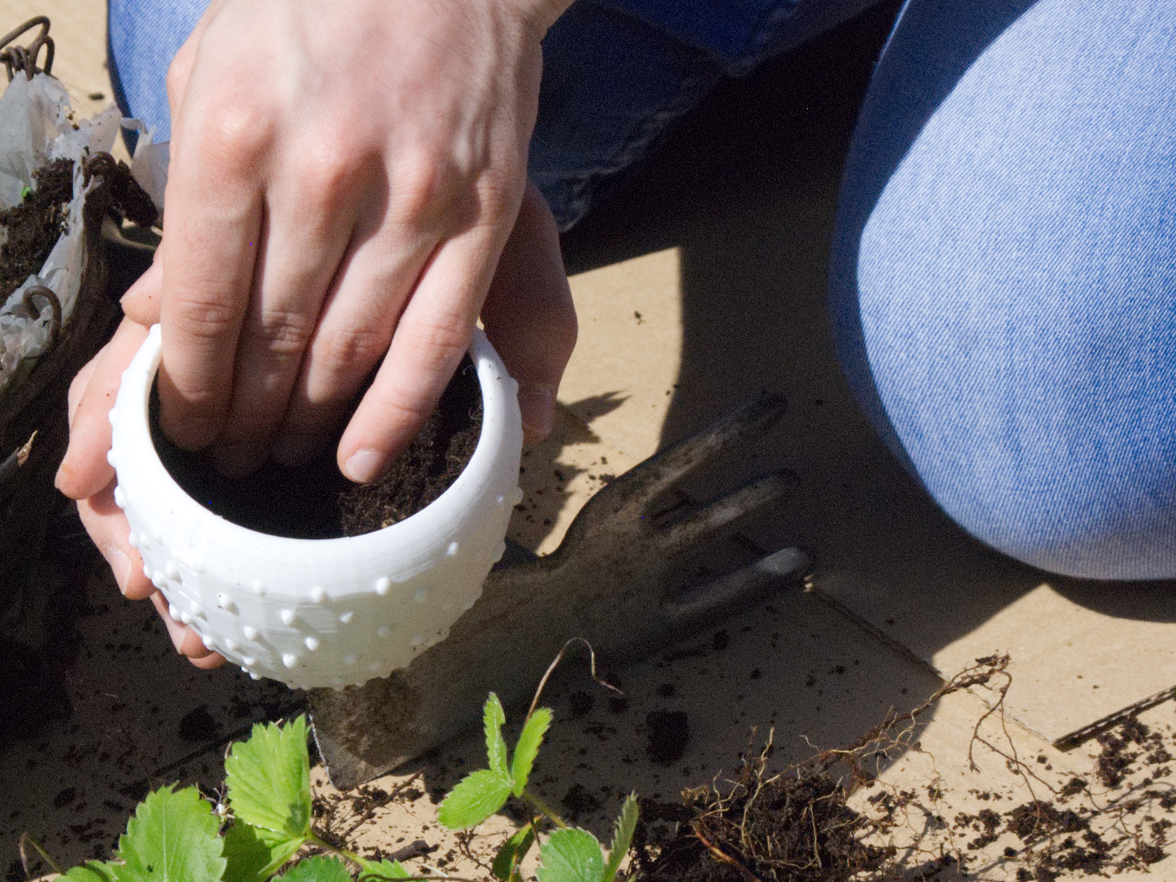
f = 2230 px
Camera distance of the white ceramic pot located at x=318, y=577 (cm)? 53.6 centimetres.
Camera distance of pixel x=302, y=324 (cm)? 55.4 centimetres.
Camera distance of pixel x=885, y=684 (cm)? 69.9 centimetres.
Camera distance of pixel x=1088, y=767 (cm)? 66.4 centimetres.
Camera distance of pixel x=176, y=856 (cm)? 54.1 centimetres.
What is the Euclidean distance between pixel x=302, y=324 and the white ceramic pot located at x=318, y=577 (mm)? 65 millimetres.
